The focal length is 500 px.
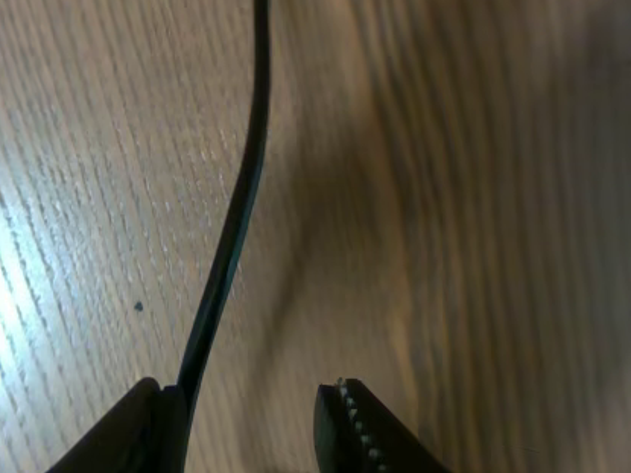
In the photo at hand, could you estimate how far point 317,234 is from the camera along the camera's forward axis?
0.552 ft

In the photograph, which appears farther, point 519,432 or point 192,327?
point 519,432

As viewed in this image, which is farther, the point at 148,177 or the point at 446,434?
the point at 446,434

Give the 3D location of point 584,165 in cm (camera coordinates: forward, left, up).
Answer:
(19.5, -9.8, 2.6)

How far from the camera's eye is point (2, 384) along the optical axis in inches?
5.74

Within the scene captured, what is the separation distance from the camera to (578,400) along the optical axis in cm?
21.2

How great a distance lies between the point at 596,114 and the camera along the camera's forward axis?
19.3 cm

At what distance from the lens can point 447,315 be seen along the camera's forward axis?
0.188 metres

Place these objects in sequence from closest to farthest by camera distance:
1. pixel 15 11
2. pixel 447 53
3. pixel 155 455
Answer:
pixel 155 455 → pixel 15 11 → pixel 447 53

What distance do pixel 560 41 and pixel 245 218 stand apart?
12.7 cm

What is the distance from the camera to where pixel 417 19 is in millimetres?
166

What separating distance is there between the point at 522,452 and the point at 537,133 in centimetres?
12.5

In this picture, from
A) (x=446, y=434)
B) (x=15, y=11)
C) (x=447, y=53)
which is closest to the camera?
(x=15, y=11)

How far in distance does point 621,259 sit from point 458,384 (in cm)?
8.0

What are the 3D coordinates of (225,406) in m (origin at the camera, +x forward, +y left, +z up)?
(0.169, 0.032, -0.059)

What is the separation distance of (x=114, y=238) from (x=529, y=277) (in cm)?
15.1

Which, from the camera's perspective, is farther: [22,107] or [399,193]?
[399,193]

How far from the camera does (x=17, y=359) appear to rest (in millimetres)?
146

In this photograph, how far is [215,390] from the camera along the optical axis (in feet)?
0.548

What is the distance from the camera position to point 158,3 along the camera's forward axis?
14.2 centimetres

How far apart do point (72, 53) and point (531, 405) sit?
0.684 ft

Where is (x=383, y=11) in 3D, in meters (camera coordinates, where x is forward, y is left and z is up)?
(0.163, -0.022, 0.073)

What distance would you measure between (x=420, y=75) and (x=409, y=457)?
0.437ft
